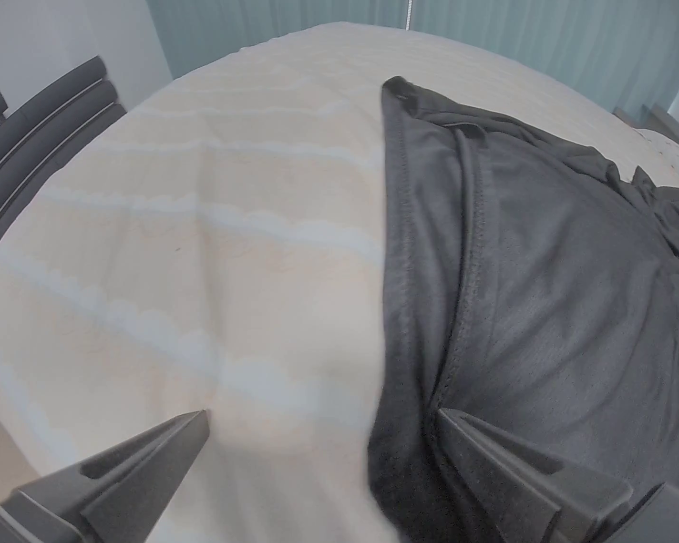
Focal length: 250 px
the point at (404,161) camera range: 15.6 cm.
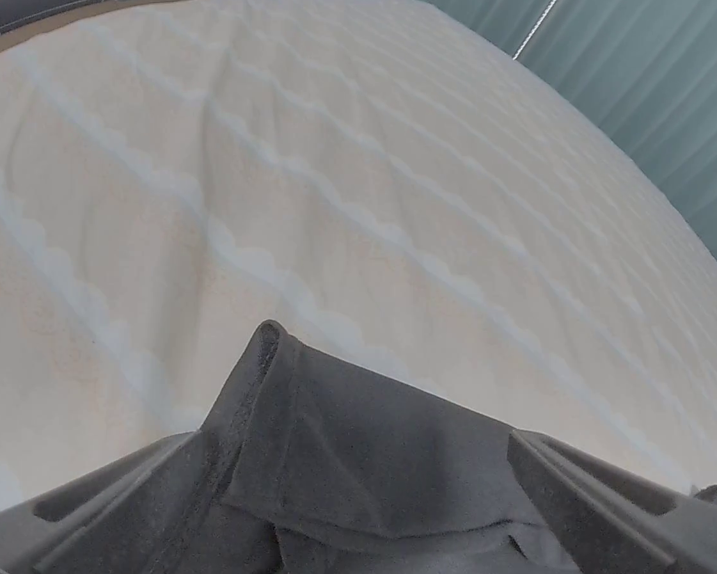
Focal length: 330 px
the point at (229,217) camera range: 16.9 cm.
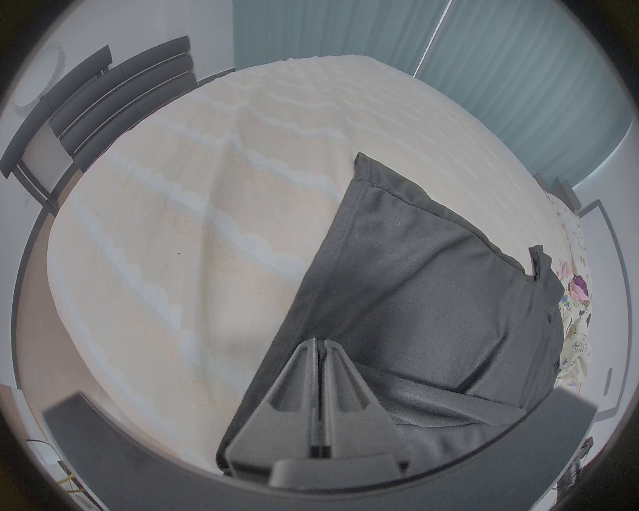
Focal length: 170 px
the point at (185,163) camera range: 13.5 cm.
